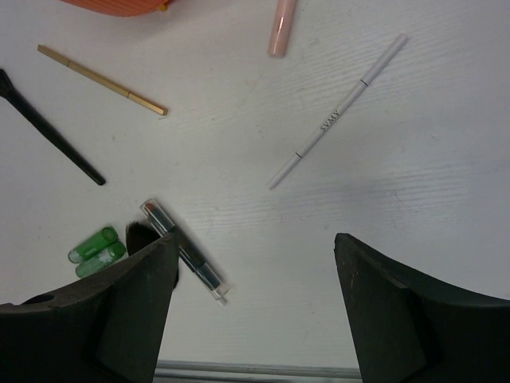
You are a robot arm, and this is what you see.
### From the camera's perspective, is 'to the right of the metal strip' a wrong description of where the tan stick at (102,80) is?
yes

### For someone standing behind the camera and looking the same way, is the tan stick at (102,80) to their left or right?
left

